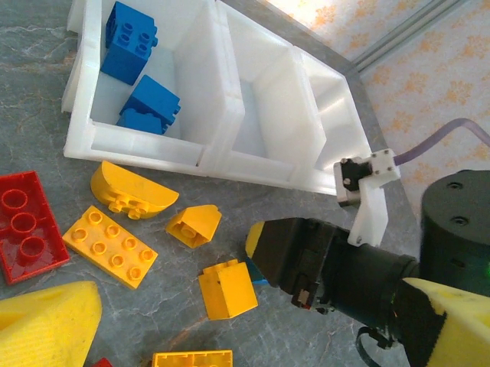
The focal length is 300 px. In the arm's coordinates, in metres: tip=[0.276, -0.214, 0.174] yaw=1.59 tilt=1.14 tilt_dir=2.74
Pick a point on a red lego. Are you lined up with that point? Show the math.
Red lego: at (33, 248)
Going straight down, the gripper lands at: (91, 328)
Offset right in the image ≈ -0.049 m
Offset up in the image ≈ 0.041 m
Image right, in the arm's axes = (cos(yaw), sin(yaw)) = (cos(1.59), sin(1.59)) = (-0.019, 1.000)
Image up, in the arm's axes = (-sin(yaw), cos(yaw)) = (-1.000, -0.019)
Move = offset right * image right + offset up * image up = -0.049 * (-0.019, 1.000) + 0.041 * (-1.000, -0.019) = (-0.040, -0.050) m
Target = tip + move = (0.276, -0.214) + (-0.040, -0.050) = (0.236, -0.264) m
Distance to move = sqrt((-0.040)^2 + (-0.050)^2) = 0.064 m
Lined up (within 0.02 m)? 0.064 >= 0.02, so no
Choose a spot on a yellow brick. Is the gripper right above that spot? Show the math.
Yellow brick: at (96, 236)
Going straight down, the gripper lands at: (91, 328)
Offset right in the image ≈ -0.014 m
Offset up in the image ≈ 0.059 m
Image right, in the arm's axes = (cos(yaw), sin(yaw)) = (cos(1.59), sin(1.59)) = (-0.019, 1.000)
Image up, in the arm's axes = (-sin(yaw), cos(yaw)) = (-1.000, -0.019)
Move = offset right * image right + offset up * image up = -0.014 * (-0.019, 1.000) + 0.059 * (-1.000, -0.019) = (-0.059, -0.015) m
Target = tip + move = (0.276, -0.214) + (-0.059, -0.015) = (0.217, -0.229) m
Distance to move = sqrt((-0.059)^2 + (-0.015)^2) = 0.061 m
Lined up (within 0.02 m)? 0.061 >= 0.02, so no
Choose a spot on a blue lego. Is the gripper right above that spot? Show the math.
Blue lego: at (150, 97)
Going straight down, the gripper lands at: (91, 328)
Offset right in the image ≈ -0.004 m
Offset up in the image ≈ 0.182 m
Image right, in the arm's axes = (cos(yaw), sin(yaw)) = (cos(1.59), sin(1.59)) = (-0.019, 1.000)
Image up, in the arm's axes = (-sin(yaw), cos(yaw)) = (-1.000, -0.019)
Move = offset right * image right + offset up * image up = -0.004 * (-0.019, 1.000) + 0.182 * (-1.000, -0.019) = (-0.182, -0.007) m
Target = tip + move = (0.276, -0.214) + (-0.182, -0.007) = (0.094, -0.221) m
Distance to move = sqrt((-0.182)^2 + (-0.007)^2) = 0.182 m
Lined up (within 0.02 m)? 0.182 >= 0.02, so no
